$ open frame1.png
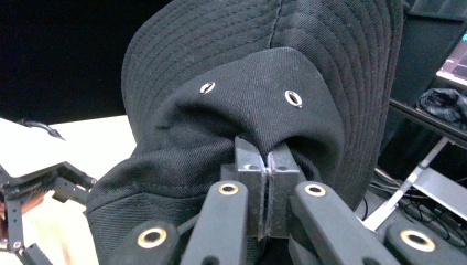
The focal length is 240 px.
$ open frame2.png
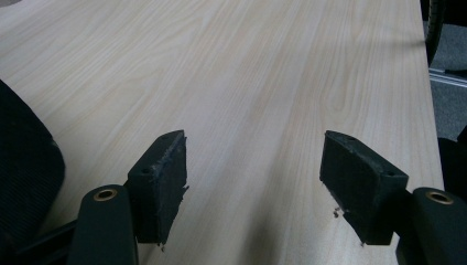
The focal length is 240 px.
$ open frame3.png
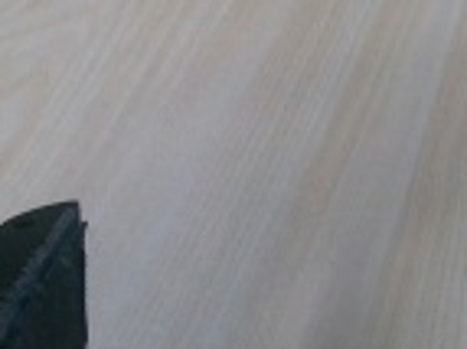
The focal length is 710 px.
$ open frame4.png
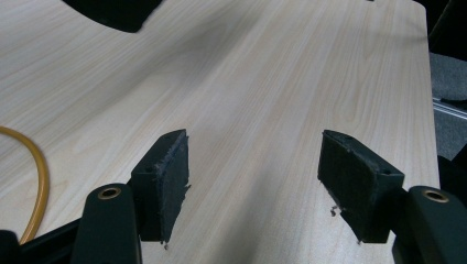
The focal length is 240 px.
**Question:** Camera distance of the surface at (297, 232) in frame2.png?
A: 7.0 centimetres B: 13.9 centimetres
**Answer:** B

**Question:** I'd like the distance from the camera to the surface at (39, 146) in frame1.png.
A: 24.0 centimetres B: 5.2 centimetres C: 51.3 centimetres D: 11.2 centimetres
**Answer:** A

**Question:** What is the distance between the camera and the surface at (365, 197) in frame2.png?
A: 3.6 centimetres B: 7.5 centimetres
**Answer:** B

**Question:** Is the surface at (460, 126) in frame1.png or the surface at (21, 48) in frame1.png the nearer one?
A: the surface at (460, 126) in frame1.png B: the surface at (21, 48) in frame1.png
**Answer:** B

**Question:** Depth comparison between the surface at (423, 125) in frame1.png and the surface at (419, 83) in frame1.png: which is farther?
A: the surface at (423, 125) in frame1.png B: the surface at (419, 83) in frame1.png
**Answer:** B

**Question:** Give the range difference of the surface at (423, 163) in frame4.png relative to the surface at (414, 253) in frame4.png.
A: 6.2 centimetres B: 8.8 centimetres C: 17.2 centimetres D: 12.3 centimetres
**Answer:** D

